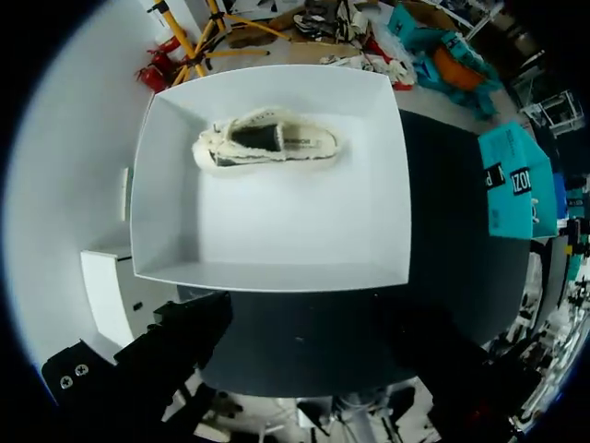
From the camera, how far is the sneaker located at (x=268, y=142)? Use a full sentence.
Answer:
The camera sees the sneaker located at (x=268, y=142) at a depth of 28.4cm.
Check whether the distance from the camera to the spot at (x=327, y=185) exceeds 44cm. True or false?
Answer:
false
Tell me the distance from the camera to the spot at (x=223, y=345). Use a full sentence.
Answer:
The camera is separated from the spot at (x=223, y=345) by 35.1cm.
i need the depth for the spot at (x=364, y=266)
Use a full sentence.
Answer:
The image puts the spot at (x=364, y=266) at a depth of 31.0cm.
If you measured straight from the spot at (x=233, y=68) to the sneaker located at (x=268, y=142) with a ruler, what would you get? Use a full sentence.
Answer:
The direct distance between the spot at (x=233, y=68) and the sneaker located at (x=268, y=142) works out to 153.9cm.
